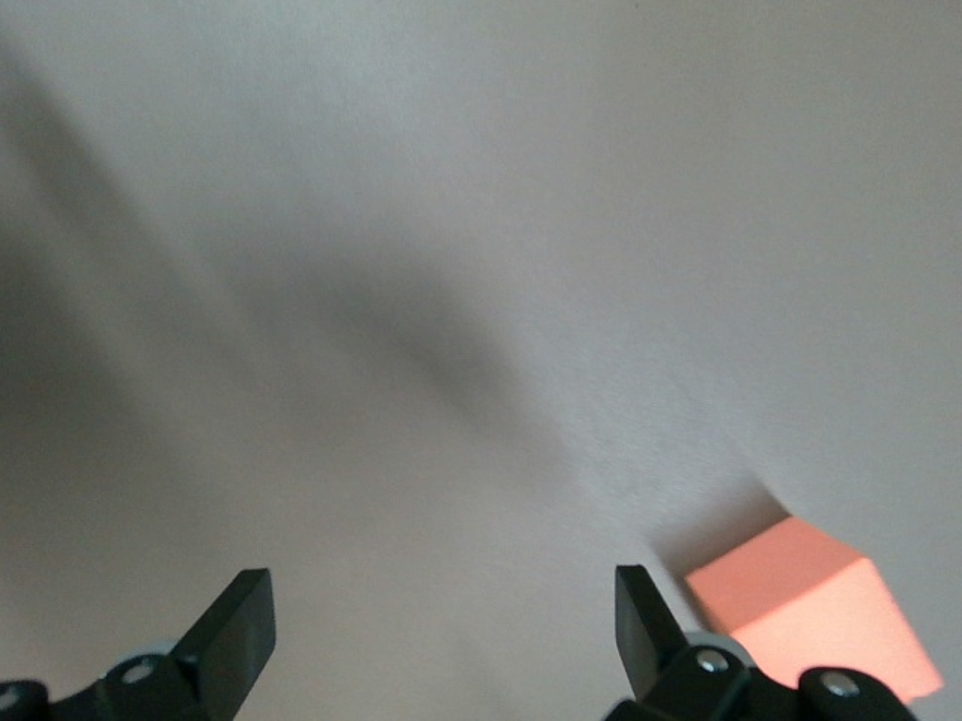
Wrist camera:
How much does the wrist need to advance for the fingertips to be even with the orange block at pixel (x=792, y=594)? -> Still 6.7 cm.
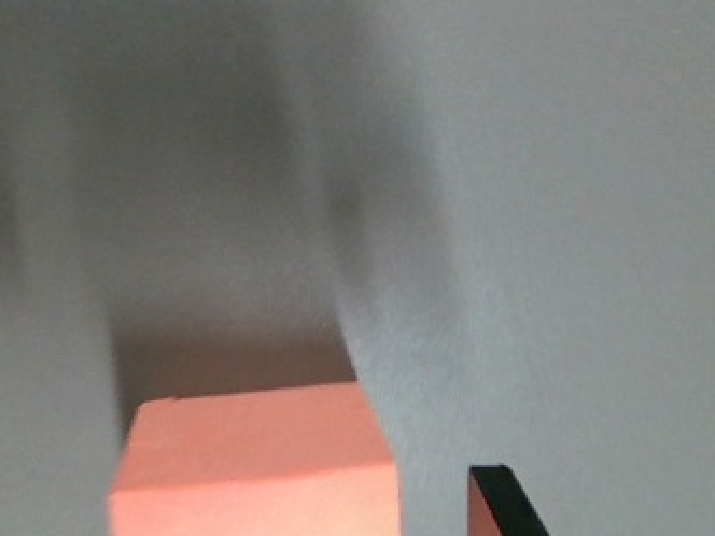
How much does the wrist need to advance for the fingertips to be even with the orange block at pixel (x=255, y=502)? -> Still 1.6 cm.
